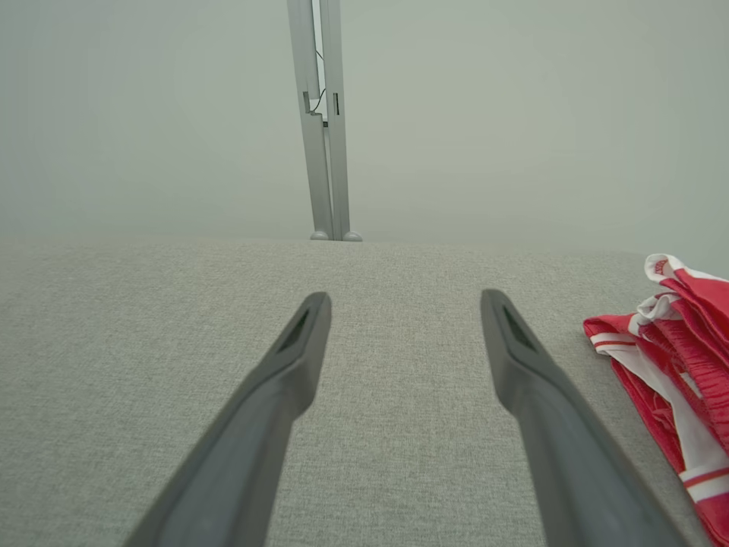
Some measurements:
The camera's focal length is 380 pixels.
Say the depth of the spot at [700, 383]. (Unit: centimeters)
That's 17.3 cm.
How far back from the lens is the spot at [704, 210]? (Unit: centimeters)
The spot at [704, 210] sits about 65.0 cm away.
Quick check: how far is the spot at [216, 137] from the spot at [704, 210]? (Unit: centimeters)
Estimated: 92.9 cm.
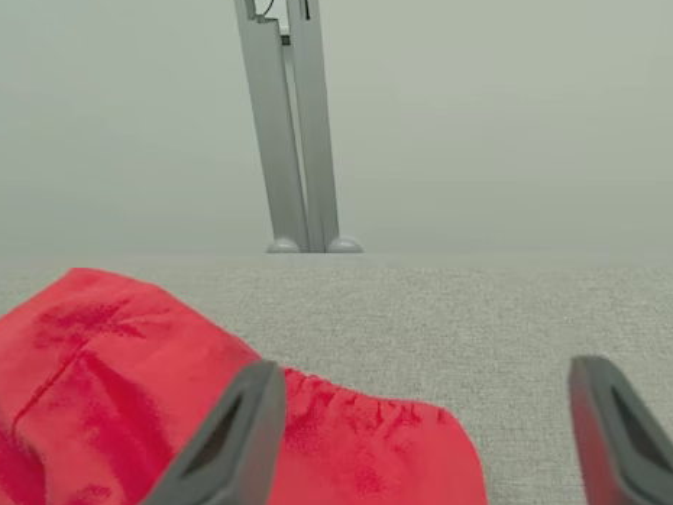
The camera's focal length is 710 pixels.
Say the depth of the spot at [515, 272]. (Unit: centimeters)
That's 43.5 cm.
How far back from the lens is the spot at [238, 236]? (Unit: centimeters)
The spot at [238, 236] sits about 81.0 cm away.
Quick check: how far is the spot at [295, 188] from the spot at [281, 31]? (Unit: centimeters)
Estimated: 16.0 cm.
